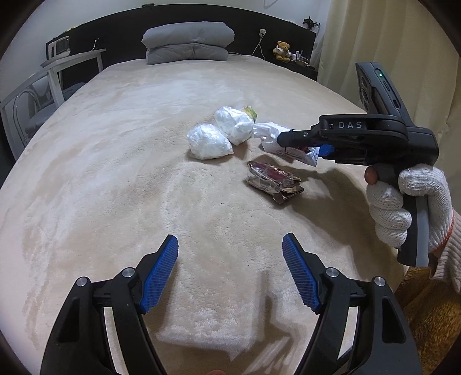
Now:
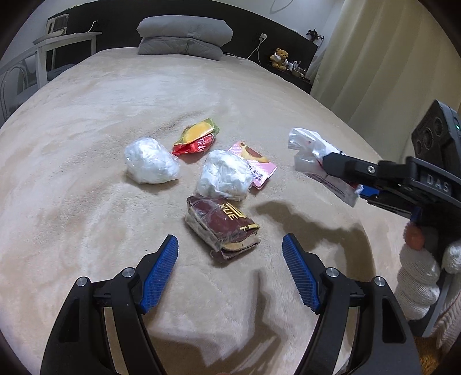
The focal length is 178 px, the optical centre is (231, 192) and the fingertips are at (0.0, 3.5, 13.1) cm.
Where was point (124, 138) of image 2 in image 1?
[178, 128]
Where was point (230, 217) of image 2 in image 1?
[280, 172]
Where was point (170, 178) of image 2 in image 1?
[228, 152]
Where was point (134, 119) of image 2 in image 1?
[179, 115]
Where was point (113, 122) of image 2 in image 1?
[161, 119]
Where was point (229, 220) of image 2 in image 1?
[281, 173]
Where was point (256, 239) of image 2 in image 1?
[301, 187]
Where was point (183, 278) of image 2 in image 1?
[254, 219]
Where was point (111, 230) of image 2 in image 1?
[187, 194]
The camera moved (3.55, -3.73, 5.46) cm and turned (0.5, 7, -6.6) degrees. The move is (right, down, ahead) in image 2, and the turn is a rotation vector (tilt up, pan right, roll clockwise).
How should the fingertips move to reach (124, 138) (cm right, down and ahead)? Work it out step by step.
Same point in image 1: (178, 128)
Lens distortion: too large to triangulate
Estimated depth: about 19.8 cm
Right of the camera: about -14.3 cm
Down from the camera: about -7.2 cm
From the fingertips = (right, down, depth) - fingertips = (-14.3, -7.2, 19.8) - (0.0, 3.5, 13.1) = (-14.3, -10.7, 6.7) cm
Would the fingertips close on that exact spot? no
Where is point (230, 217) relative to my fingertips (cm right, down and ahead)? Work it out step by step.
Same point in image 1: (280, 172)
Lens distortion: small
With the camera's turn undone = (280, 172) rotated by (-0.5, -7, 6.6) degrees = (259, 178)
Disparity in y = 178 - 217 = -39 px
Pixels from centre = 178 - 192 = -14 px
Depth = (focal length * move down - pixels from centre * move ahead) / disparity = (178 * (-3.73) - (-14) * 5.46) / (-39) = (-663.94 - (-76.44)) / (-39) = -587.5 / (-39) = 15.1 cm
Right of the camera = (x - centre x) * depth / focal length = (230 - 231) * 15.1 / 178 = -0.1 cm
Down from the camera = (y - centre y) * depth / focal length = (217 - 192) * 15.1 / 178 = 2.1 cm
From the fingertips = (right, down, depth) - fingertips = (-0.1, 2.1, 15.1) - (0.0, 3.5, 13.1) = (-0.1, -1.4, 2.0) cm
Would the fingertips close on that exact spot? no
